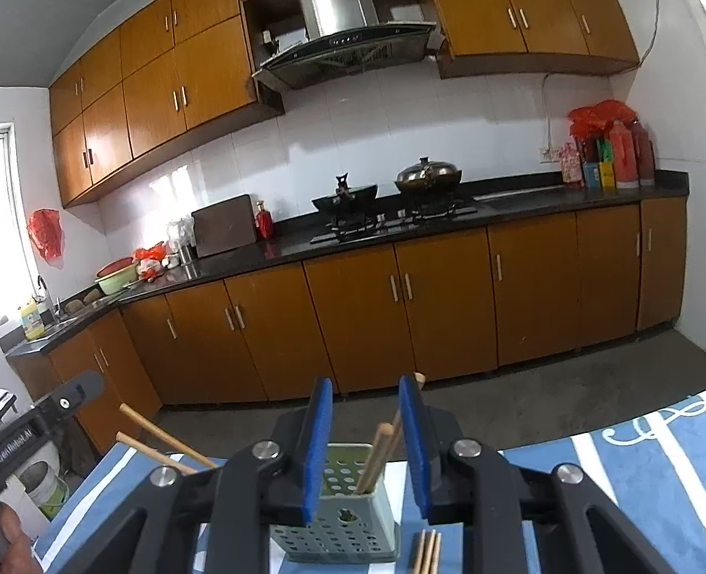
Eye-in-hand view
what is distance between the spot at pixel [239, 379] and the spot at pixel [233, 208]
Report lengths in cm. A rough figure will do.
97 centimeters
Quick one: depth of the spot at pixel [408, 236], in cm? A rough figure will do.
131 centimeters
what is distance of the spot at pixel [233, 208] to the camera
Report lengths in cm. A rough figure will do.
189 centimeters
Does the spot at pixel [365, 39] lie beyond 60 centimeters of the camera?
Yep
Between the spot at pixel [94, 356] and the spot at pixel [560, 365], how far is it, in cm? A rough figure will do.
232 centimeters
